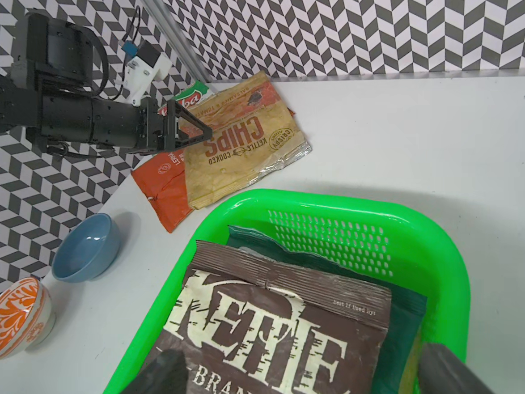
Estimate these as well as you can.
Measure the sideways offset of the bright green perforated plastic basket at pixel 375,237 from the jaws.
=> 0.085 meters to the right
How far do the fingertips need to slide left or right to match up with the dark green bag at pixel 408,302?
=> 0.102 meters to the right
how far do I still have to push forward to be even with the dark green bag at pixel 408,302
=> about 0.119 meters
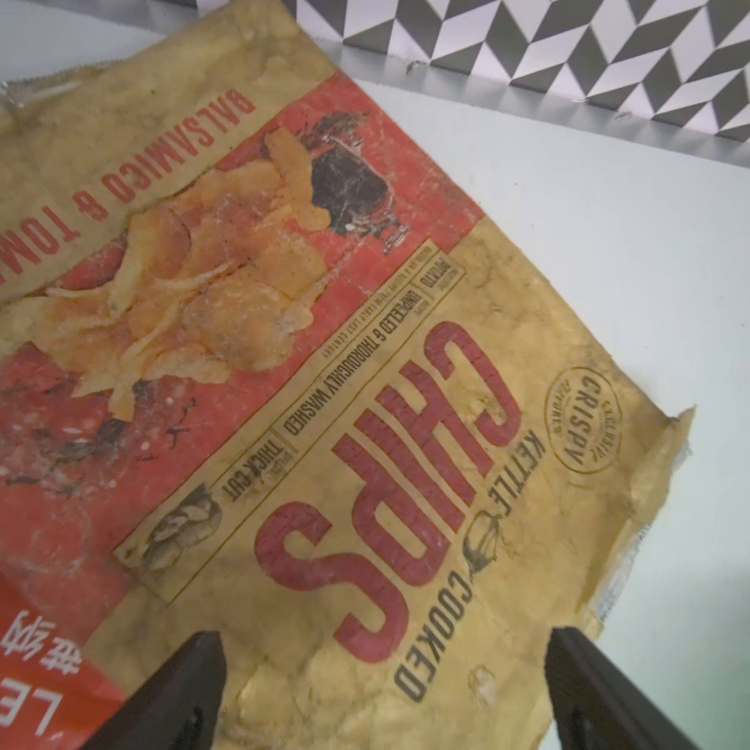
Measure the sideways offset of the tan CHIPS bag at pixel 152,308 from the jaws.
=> 0.070 meters to the left
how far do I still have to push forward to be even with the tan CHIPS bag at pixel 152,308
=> about 0.081 meters
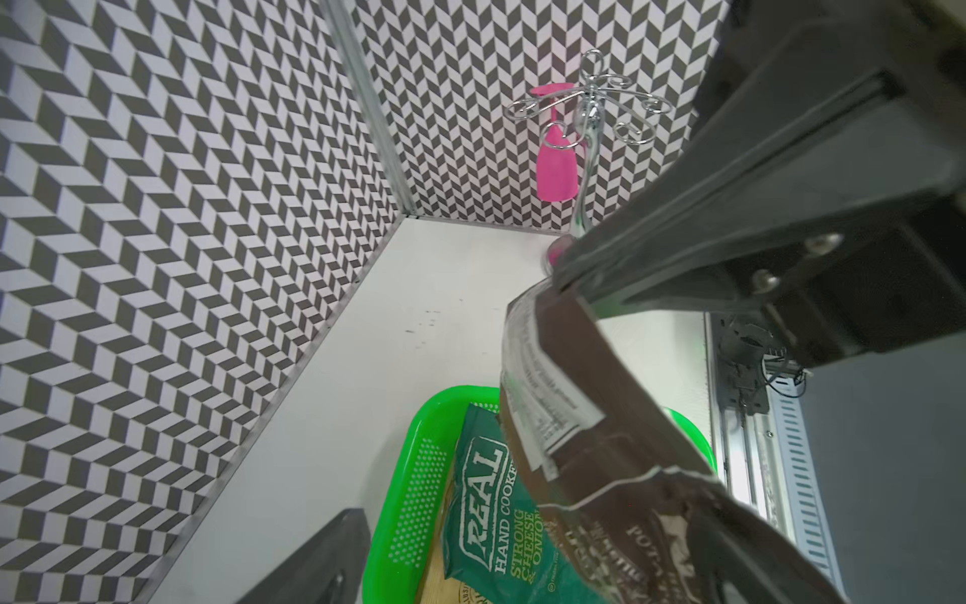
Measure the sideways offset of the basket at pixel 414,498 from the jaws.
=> 0.114 meters to the left
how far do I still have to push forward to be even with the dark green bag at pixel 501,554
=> about 0.139 meters
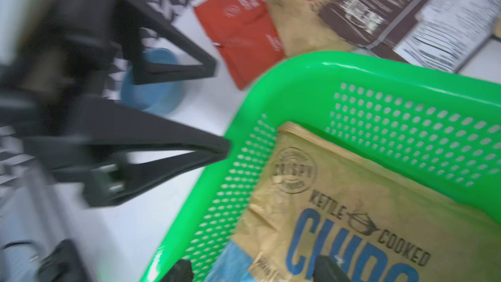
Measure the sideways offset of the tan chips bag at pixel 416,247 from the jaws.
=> 0.141 meters to the right
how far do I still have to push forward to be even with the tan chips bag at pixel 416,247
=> about 0.050 meters
